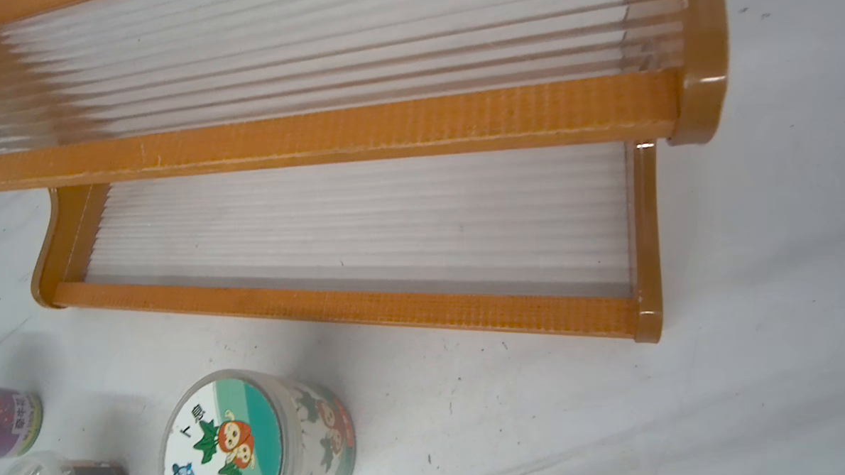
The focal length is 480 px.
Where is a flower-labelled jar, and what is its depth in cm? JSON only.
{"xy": [258, 437], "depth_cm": 24.9}
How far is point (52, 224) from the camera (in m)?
0.451
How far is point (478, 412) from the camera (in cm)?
29.5
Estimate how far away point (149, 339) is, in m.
0.409
